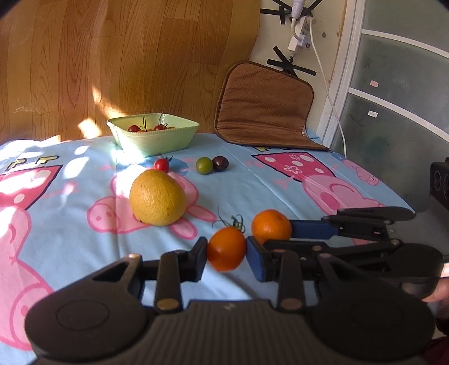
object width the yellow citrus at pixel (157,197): 64 millimeters
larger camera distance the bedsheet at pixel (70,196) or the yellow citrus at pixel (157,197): the bedsheet
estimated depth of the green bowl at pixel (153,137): 352 millimeters
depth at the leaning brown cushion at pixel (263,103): 630 millimeters
